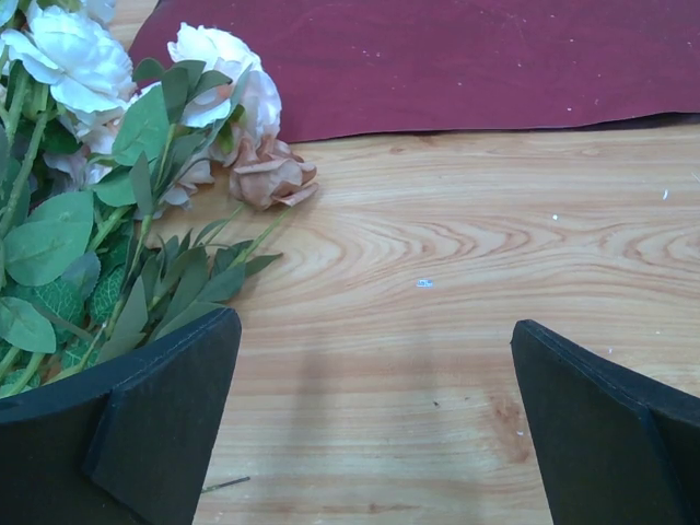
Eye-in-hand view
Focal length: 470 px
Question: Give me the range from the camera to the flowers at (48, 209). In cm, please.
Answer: Close to 24.4 cm.

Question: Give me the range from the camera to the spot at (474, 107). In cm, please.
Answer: Close to 30.3 cm.

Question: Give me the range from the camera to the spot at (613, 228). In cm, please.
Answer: Close to 24.5 cm.

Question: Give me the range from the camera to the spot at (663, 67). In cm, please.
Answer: Close to 30.1 cm.

